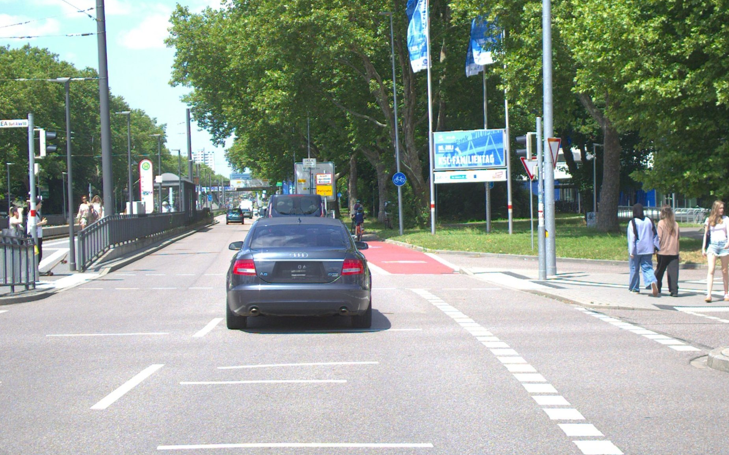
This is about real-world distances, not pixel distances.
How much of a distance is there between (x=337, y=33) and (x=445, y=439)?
165 ft

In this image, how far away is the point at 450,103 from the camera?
77807 mm

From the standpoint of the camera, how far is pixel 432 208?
6656 centimetres

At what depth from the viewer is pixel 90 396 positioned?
1090cm

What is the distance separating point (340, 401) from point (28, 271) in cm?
1473

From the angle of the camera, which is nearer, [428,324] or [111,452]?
[111,452]

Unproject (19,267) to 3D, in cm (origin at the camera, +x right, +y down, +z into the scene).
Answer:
(-594, 67, 2324)

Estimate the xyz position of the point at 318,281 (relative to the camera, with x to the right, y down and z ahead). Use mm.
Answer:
(-534, 629, 15895)

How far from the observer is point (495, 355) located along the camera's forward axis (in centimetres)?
1388

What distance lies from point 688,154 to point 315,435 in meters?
31.1

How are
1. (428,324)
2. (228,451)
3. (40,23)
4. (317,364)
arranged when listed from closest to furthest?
(228,451), (317,364), (428,324), (40,23)

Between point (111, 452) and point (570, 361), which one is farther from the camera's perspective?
point (570, 361)

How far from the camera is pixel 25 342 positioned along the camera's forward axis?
50.1 ft

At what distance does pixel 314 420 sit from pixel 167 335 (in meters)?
6.89

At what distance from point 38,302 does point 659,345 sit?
1103 cm

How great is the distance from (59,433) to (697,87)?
30.5 metres

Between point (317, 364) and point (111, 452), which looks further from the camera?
point (317, 364)

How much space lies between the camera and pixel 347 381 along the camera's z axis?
11712 millimetres

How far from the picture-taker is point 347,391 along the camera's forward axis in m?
11.2

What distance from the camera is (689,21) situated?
3763cm

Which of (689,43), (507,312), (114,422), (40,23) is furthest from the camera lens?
(40,23)

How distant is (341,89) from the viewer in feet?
249

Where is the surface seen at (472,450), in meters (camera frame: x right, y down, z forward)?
(0.68, 1.39, 8.48)
